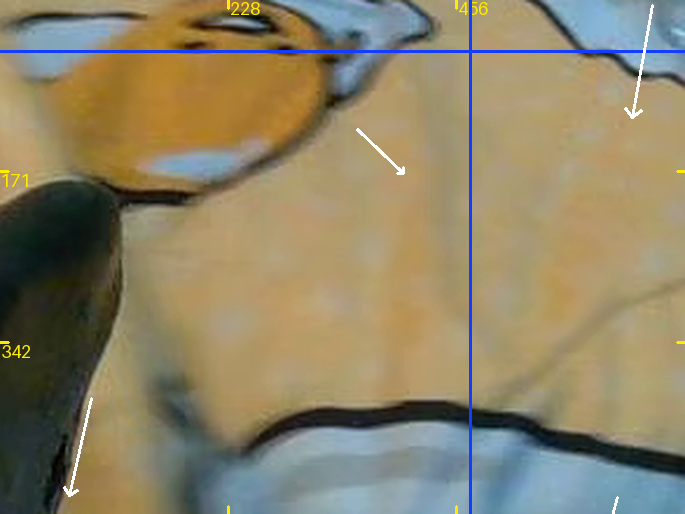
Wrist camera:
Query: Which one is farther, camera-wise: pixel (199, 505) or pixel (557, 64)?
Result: pixel (557, 64)
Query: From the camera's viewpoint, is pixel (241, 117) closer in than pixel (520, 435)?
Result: no
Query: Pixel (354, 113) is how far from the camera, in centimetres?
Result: 37.3 centimetres
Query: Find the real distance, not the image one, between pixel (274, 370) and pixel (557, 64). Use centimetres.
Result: 21.3 centimetres
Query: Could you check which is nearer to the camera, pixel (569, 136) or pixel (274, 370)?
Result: pixel (274, 370)
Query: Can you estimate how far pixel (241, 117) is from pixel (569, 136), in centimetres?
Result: 12.9 centimetres
